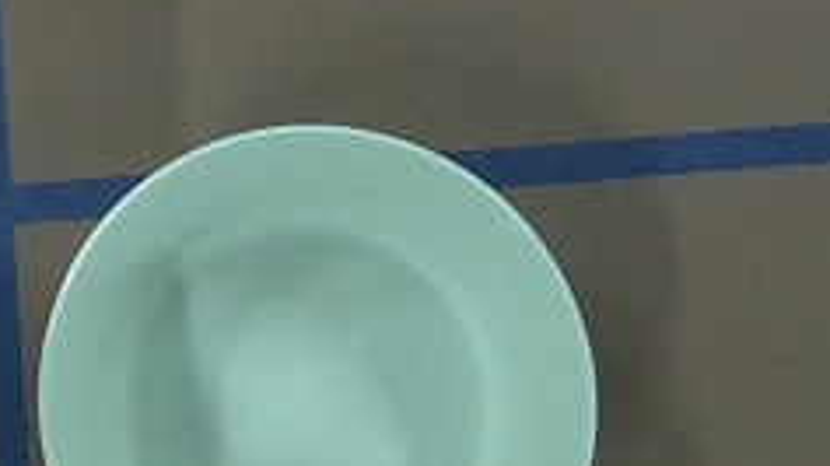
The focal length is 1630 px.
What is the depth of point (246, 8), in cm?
40.5
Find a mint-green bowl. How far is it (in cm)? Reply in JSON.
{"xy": [320, 404], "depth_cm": 39.2}
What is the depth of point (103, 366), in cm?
38.1
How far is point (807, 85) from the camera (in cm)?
40.1
